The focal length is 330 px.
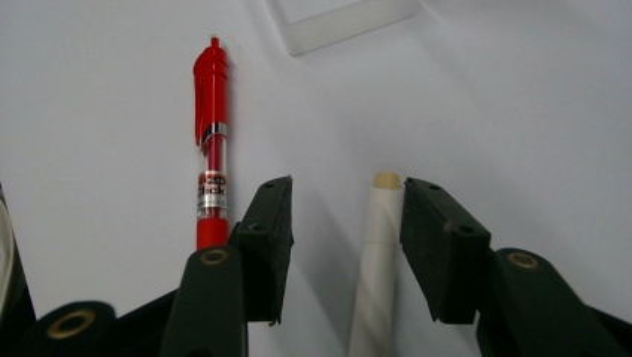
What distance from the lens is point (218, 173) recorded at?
0.131 m

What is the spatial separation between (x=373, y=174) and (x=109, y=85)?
5.54 inches

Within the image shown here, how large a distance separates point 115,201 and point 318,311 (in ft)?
0.325

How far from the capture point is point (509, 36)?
0.514 feet

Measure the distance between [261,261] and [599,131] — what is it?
15.0 cm

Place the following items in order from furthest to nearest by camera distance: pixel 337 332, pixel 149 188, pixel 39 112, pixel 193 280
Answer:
pixel 39 112 > pixel 149 188 > pixel 337 332 > pixel 193 280

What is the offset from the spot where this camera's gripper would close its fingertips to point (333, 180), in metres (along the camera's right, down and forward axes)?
(-0.002, -0.006, 0.023)

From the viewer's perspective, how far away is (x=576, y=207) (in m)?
0.123

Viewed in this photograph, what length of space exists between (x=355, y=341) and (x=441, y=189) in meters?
0.060

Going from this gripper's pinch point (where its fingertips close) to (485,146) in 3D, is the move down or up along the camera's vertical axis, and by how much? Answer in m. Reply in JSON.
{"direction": "up", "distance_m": 0.020}

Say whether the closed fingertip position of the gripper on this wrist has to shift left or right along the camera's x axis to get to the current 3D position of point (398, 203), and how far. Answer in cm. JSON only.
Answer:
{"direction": "right", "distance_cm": 2.2}

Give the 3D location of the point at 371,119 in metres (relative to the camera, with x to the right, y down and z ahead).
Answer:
(0.025, -0.026, 0.145)

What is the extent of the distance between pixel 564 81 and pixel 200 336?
0.175m

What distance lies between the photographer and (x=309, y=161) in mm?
139

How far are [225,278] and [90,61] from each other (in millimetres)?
172

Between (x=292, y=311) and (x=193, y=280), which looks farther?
(x=292, y=311)

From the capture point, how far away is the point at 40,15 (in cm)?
18.8

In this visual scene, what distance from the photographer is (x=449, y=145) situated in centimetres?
13.7

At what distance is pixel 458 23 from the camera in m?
0.162

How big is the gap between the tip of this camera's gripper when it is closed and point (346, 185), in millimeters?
22

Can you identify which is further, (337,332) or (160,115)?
(160,115)

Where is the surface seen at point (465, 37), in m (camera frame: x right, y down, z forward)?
(0.074, -0.069, 0.158)

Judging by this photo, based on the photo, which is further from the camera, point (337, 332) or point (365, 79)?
point (365, 79)

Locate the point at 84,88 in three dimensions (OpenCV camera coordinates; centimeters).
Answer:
(-11.9, -4.6, 16.6)

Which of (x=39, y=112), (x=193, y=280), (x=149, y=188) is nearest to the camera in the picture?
(x=193, y=280)

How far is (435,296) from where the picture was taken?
0.074 meters

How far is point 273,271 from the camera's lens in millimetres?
71
